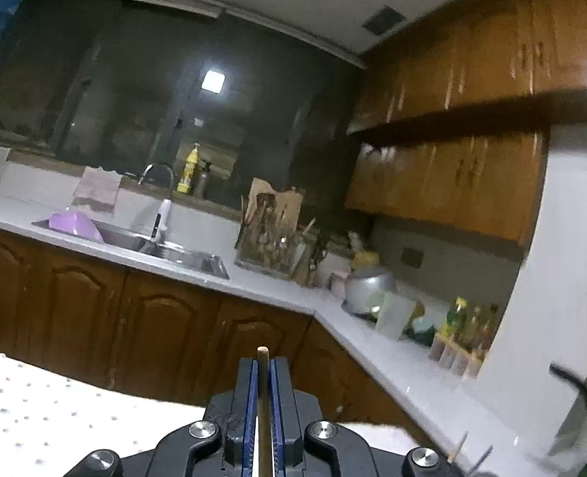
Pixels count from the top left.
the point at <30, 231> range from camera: 904 millimetres.
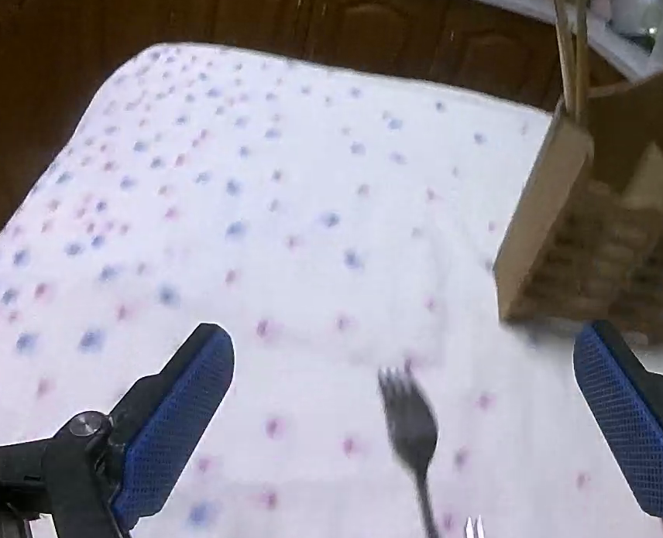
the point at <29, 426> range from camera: 198 millimetres.
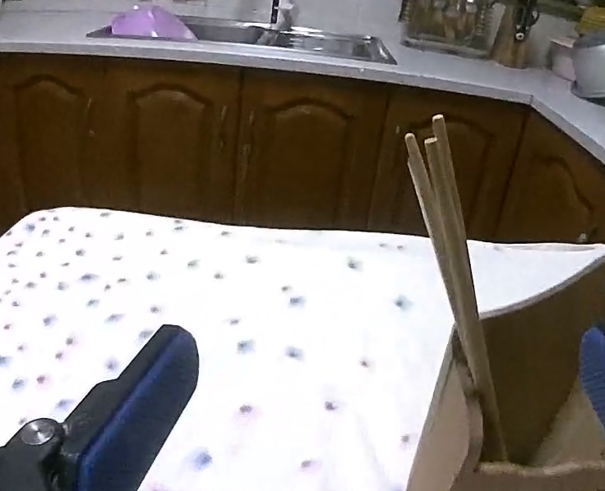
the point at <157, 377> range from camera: 96 millimetres.
